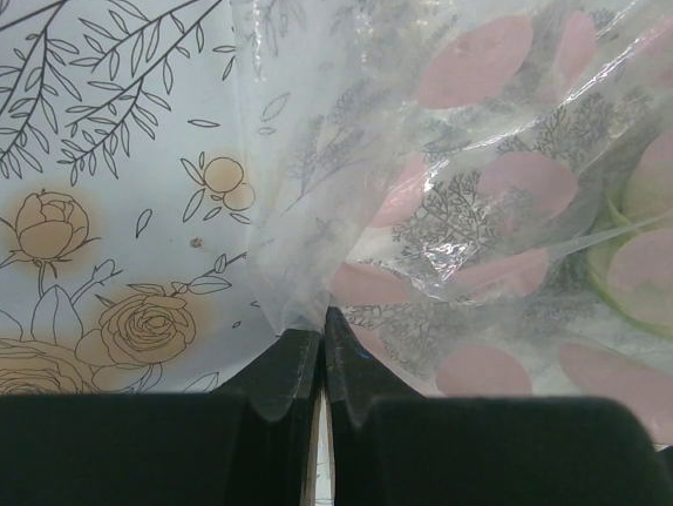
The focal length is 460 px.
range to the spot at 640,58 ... 136 mm.
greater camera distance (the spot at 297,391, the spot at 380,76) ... The spot at 380,76.
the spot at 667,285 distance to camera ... 161 mm.
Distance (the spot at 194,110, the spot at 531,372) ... 149 mm.
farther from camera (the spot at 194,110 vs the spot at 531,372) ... The spot at 531,372.
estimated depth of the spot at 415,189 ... 136 mm.
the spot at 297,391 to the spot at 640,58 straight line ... 138 mm.
